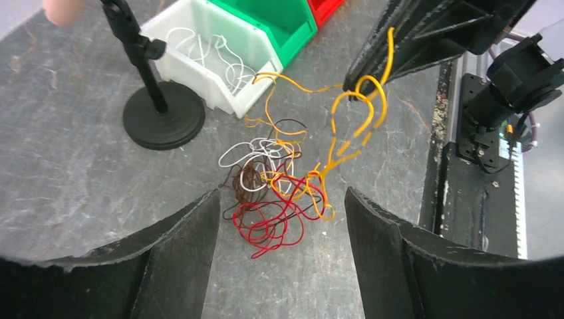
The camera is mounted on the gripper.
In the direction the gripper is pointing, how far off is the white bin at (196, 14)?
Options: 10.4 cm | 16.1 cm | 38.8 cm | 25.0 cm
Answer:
38.8 cm
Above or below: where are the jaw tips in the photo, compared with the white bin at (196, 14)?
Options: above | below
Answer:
below
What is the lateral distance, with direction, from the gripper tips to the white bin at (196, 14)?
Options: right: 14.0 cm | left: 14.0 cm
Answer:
left: 14.0 cm
